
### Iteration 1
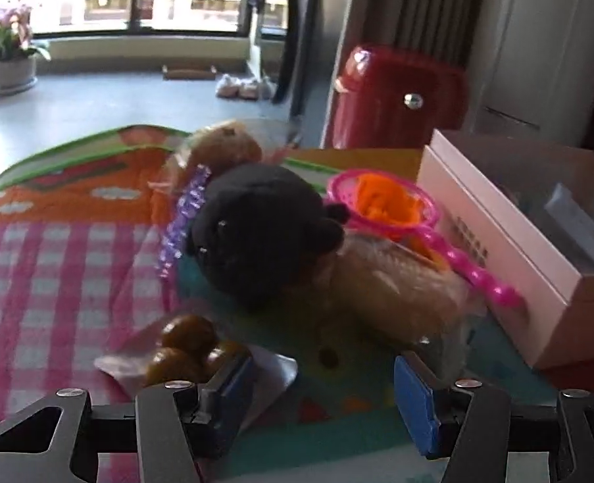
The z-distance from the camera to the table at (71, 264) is 0.28 m.
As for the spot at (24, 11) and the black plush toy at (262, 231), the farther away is the spot at (24, 11).
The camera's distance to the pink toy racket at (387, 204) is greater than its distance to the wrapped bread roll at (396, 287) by 0.10 m.

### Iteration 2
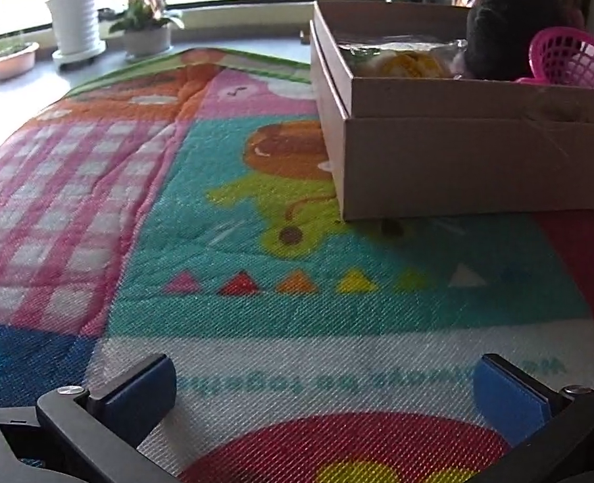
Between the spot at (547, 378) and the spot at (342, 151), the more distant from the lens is the spot at (342, 151).
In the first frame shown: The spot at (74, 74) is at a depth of 2.42 m.
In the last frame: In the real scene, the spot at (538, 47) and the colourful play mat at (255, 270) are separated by 0.20 m, point to point.
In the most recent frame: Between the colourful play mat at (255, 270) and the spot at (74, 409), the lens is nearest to the spot at (74, 409).
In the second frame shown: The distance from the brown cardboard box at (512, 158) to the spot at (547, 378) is 0.10 m.
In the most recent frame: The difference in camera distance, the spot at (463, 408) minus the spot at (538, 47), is -0.10 m.
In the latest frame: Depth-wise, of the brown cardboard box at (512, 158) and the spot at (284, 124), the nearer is the brown cardboard box at (512, 158).
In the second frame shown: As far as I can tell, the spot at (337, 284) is 0.19 m from the camera.
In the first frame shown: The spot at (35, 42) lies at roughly 2.26 m from the camera.
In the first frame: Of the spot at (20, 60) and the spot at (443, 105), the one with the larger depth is the spot at (20, 60).
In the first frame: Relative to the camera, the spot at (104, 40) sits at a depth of 2.46 m.
